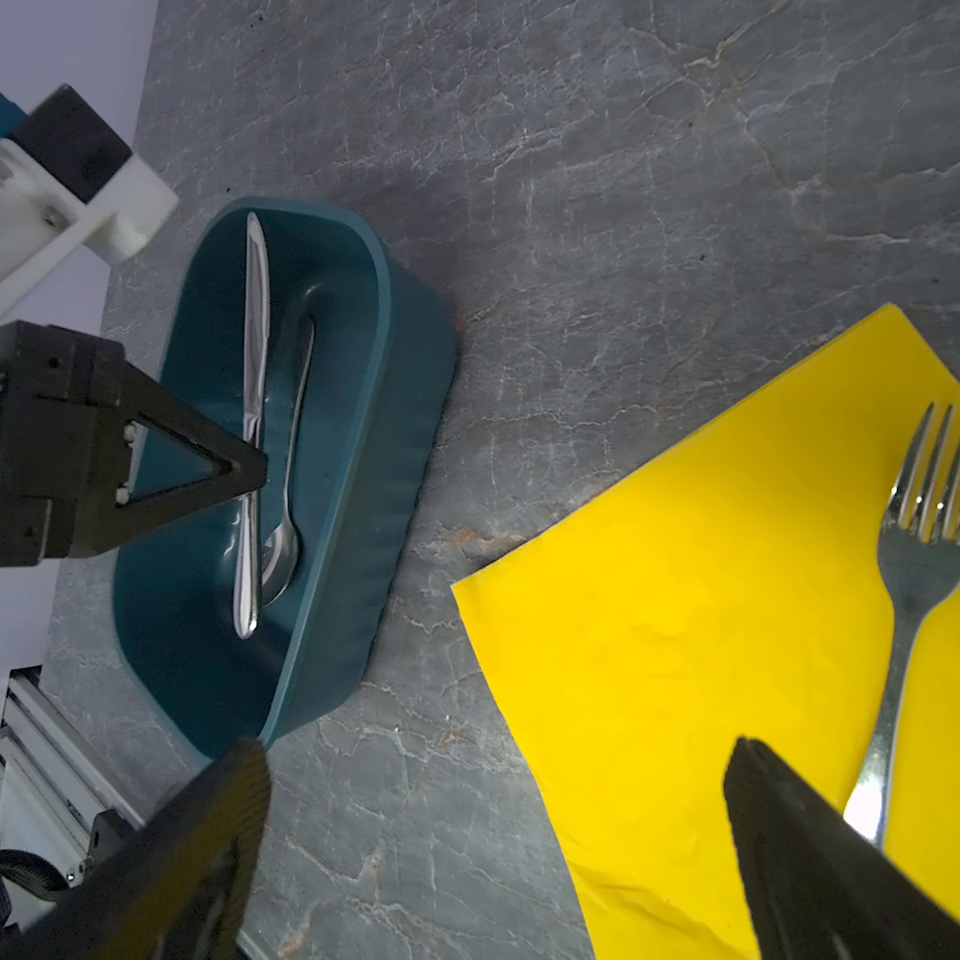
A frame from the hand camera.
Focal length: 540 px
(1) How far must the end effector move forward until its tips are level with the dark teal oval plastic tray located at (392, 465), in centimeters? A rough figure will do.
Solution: Approximately 16 cm.
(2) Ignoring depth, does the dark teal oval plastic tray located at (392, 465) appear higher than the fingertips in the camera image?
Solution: Yes.
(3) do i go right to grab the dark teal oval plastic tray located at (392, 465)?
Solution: no
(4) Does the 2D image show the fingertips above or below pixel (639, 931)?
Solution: In the 2D image, the fingertips are above pixel (639, 931).
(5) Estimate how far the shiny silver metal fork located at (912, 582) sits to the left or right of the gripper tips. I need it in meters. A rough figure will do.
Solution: Estimate: 0.13 m to the right.
